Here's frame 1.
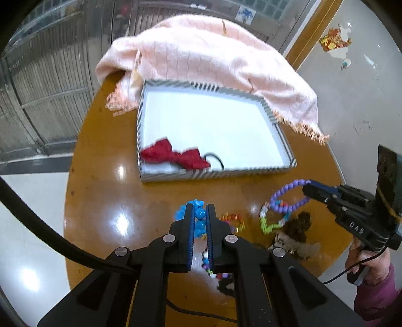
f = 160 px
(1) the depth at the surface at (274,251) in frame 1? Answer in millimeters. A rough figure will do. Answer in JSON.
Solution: {"estimate_mm": 63}
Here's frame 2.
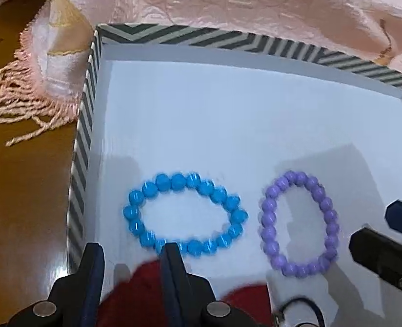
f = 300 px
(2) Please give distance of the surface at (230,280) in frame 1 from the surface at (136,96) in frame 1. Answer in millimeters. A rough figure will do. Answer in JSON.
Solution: {"estimate_mm": 389}
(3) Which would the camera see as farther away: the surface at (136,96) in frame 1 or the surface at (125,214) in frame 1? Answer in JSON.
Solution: {"estimate": "surface at (136,96) in frame 1"}
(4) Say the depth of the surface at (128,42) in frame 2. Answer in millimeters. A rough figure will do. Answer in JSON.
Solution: {"estimate_mm": 198}
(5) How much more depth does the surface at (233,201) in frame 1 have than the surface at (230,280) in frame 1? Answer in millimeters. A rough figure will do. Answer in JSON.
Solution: {"estimate_mm": 73}
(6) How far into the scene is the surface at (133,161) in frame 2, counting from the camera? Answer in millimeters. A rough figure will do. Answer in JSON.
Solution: {"estimate_mm": 182}
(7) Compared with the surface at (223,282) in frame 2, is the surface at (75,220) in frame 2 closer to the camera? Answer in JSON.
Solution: {"estimate": true}
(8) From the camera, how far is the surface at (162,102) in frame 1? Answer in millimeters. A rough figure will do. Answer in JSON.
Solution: {"estimate_mm": 313}
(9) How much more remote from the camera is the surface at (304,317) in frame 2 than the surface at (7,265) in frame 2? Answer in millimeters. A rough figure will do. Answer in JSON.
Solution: {"estimate_mm": 24}
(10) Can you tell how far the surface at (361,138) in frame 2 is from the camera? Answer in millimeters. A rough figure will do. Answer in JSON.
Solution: {"estimate_mm": 239}
